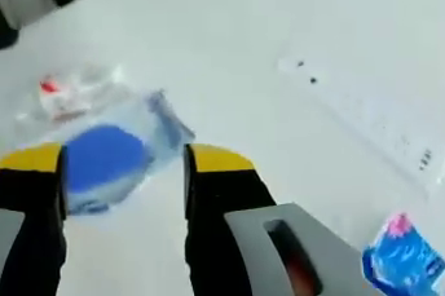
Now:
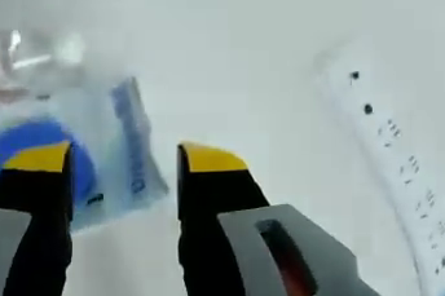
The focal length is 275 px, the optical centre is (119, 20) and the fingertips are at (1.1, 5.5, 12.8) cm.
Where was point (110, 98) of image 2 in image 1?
[146, 104]
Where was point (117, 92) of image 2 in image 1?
[150, 99]
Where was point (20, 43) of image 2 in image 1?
[79, 76]
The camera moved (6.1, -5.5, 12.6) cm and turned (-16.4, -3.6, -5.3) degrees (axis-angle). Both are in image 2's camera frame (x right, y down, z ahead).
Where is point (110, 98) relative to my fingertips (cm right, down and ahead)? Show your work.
Match in image 1: (146, 104)
Lens distortion: small
With the camera's turn undone = (146, 104) rotated by (16.4, 3.6, 5.3) degrees = (158, 26)
Parallax in y = 26 - 98 = -72 px
Pixels from centre = 26 - 20 = 6 px
Depth = (focal length × move down - pixels from centre × move ahead) / parallax = (275 × (-5.5) - 6 × 12.6) / (-72) = (-1512.5 - 75.6) / (-72) = -1588.1 / (-72) = 22.1 cm
Right of the camera ≈ -0.7 cm
Down from the camera ≈ 6.5 cm
Offset = (right, down, depth) - fingertips = (-0.7, 6.5, 22.1) - (1.1, 5.5, 12.8) = (-1.8, 1.0, 9.3) cm
Between the fingers? no
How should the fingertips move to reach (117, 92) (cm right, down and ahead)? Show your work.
Match in image 1: (150, 99)
Lens distortion: small
With the camera's turn undone = (150, 99) rotated by (16.4, 3.6, 5.3) degrees = (162, 22)
Parallax in y = 22 - 92 = -70 px
Pixels from centre = 22 - 20 = 2 px
Depth = (focal length × move down - pixels from centre × move ahead) / parallax = (275 × (-5.5) - 2 × 12.6) / (-70) = (-1512.5 - 25.2) / (-70) = -1537.7 / (-70) = 22.0 cm
Right of the camera = (x - centre x) × depth / focal length = (117 - 119) × 22.0 / 275 = -0.2 cm
Down from the camera = (y - centre y) × depth / focal length = (92 - 20) × 22.0 / 275 = 5.8 cm
Offset = (right, down, depth) - fingertips = (-0.2, 5.8, 22.0) - (1.1, 5.5, 12.8) = (-1.3, 0.3, 9.2) cm
Between the fingers? no
